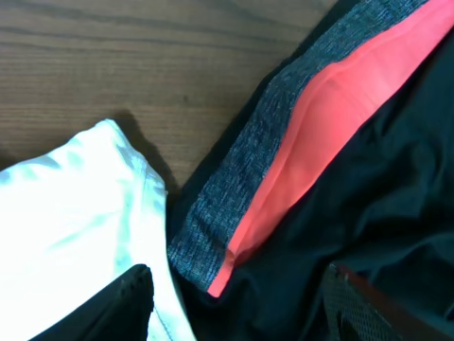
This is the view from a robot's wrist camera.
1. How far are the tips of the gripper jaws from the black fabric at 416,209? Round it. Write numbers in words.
Seven inches.
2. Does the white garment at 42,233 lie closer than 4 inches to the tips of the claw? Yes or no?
No.
